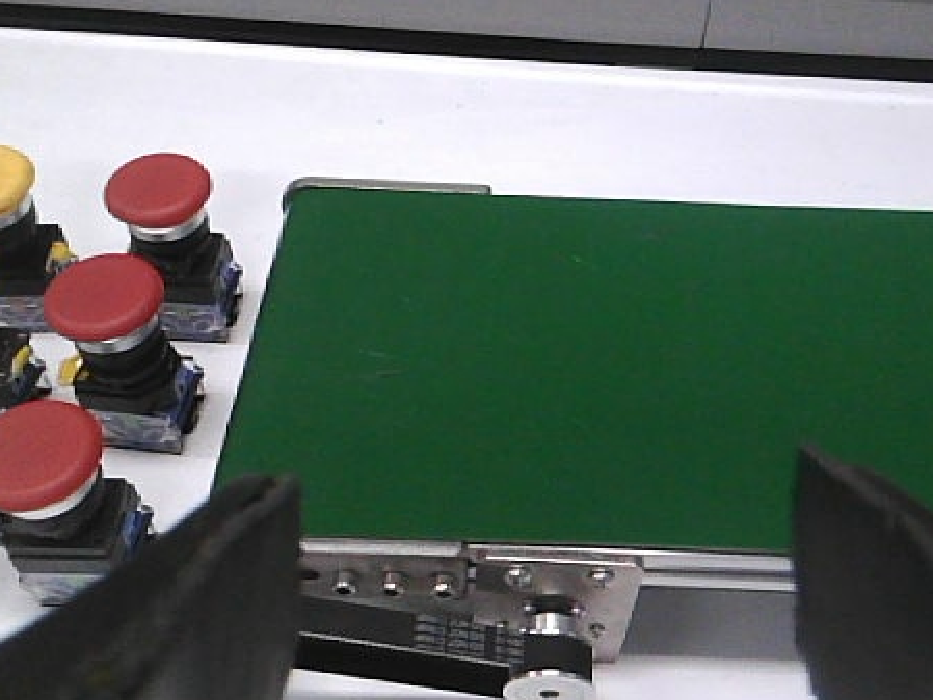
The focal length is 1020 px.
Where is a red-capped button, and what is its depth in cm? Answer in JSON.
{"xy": [156, 190], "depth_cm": 37.5}
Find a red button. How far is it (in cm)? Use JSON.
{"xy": [100, 298], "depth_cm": 33.9}
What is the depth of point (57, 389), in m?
0.404
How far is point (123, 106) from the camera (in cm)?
52.1
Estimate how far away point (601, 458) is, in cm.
31.4
